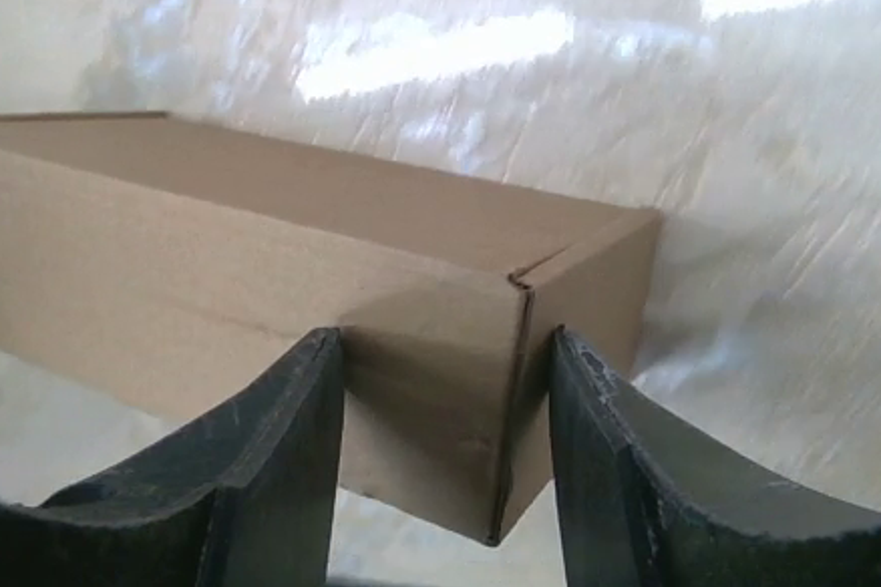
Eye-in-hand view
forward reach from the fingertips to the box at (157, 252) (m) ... 0.025
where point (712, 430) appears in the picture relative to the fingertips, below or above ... below
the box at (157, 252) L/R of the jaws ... left
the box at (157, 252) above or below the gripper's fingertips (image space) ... above
